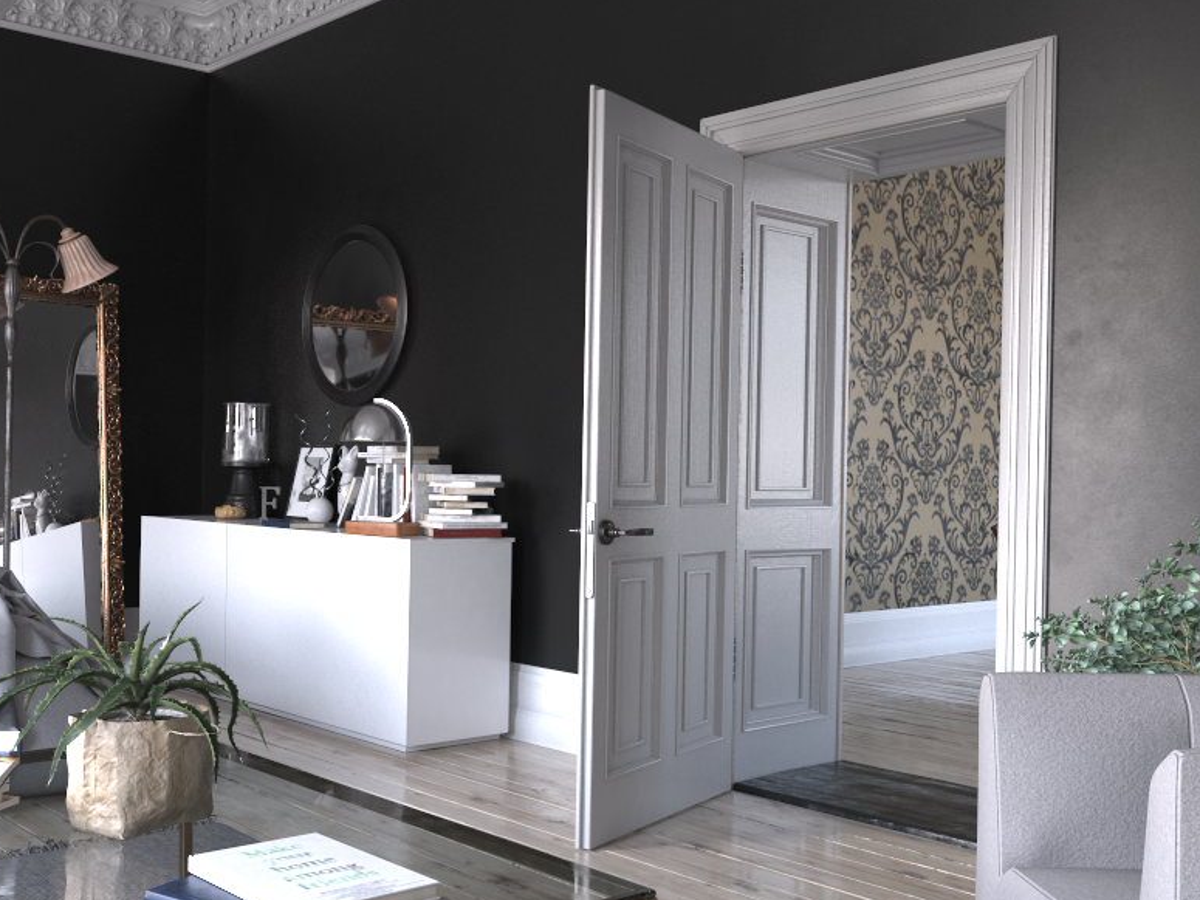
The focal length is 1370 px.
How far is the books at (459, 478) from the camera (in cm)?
595.7
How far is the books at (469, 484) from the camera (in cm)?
597.7
